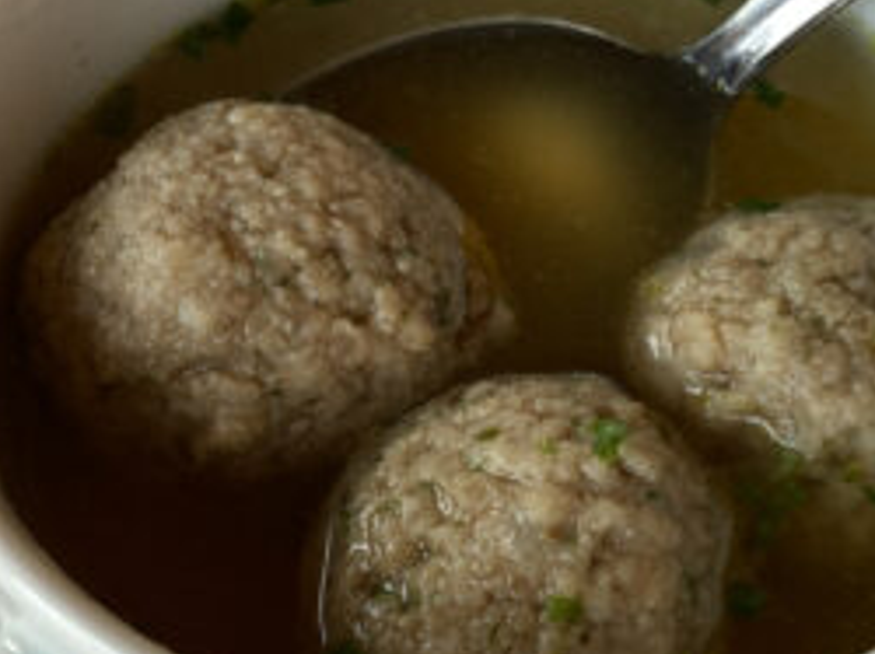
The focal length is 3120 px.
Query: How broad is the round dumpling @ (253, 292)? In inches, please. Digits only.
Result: 1.6
